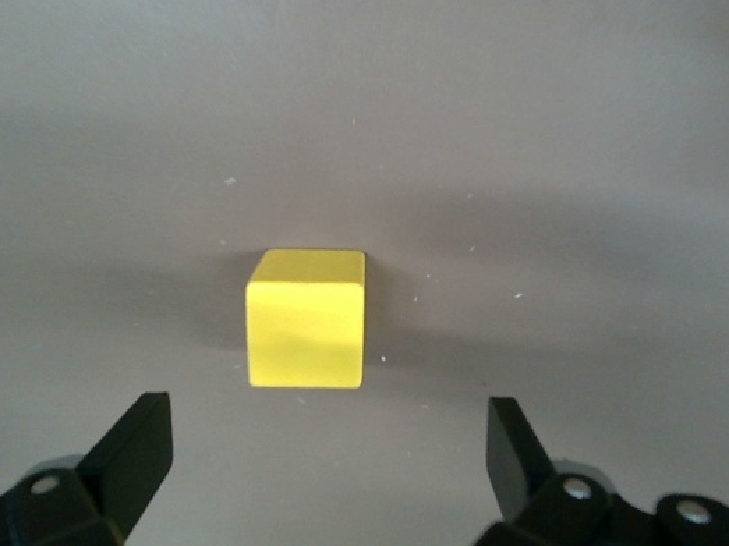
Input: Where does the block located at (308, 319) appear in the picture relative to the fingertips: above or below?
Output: above
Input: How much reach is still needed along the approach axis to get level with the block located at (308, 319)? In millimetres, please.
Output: 73
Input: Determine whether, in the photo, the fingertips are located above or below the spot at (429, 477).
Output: above
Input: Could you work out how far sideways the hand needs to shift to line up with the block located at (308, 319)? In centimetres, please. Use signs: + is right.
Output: -1.5
